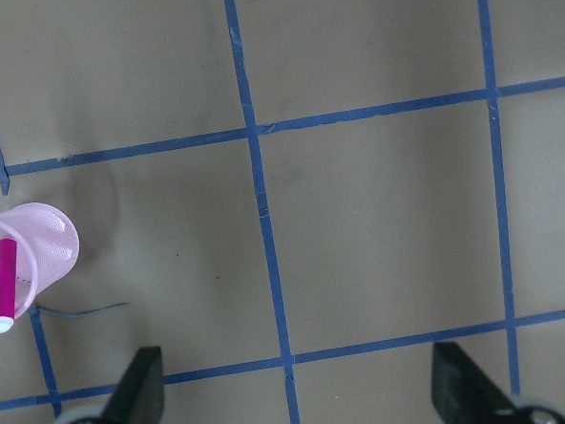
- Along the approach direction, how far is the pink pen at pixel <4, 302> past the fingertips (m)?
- About 0.182m
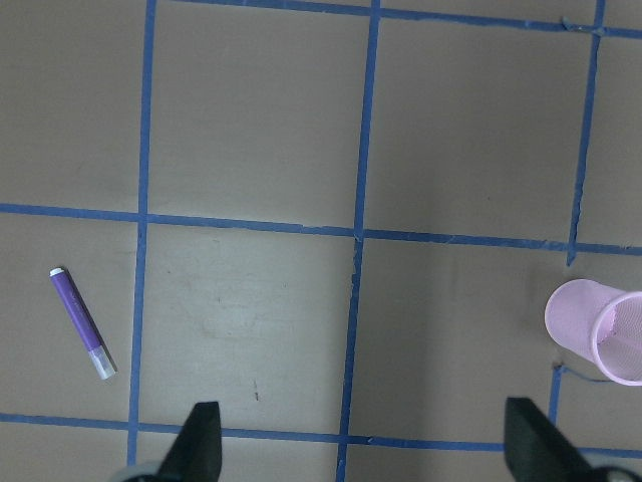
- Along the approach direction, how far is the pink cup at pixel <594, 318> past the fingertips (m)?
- About 0.272m
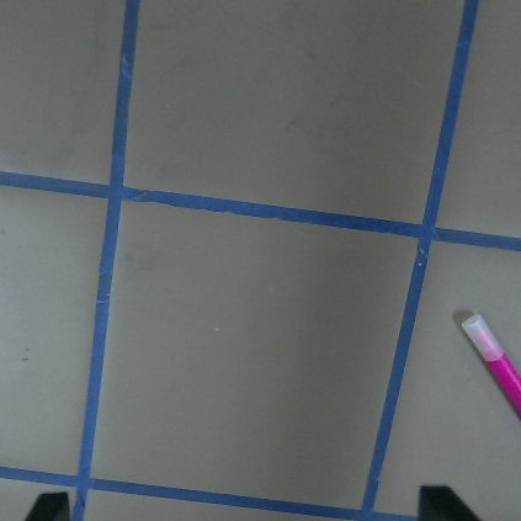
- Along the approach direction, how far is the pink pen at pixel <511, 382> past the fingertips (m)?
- About 0.288m
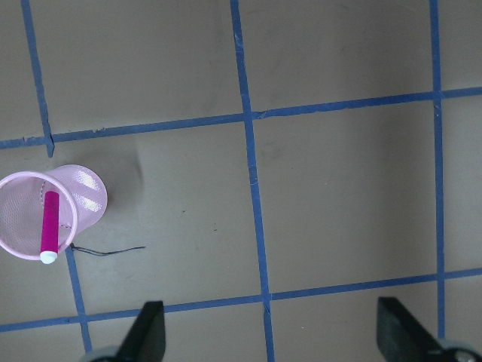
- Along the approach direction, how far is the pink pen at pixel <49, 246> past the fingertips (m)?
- About 0.179m
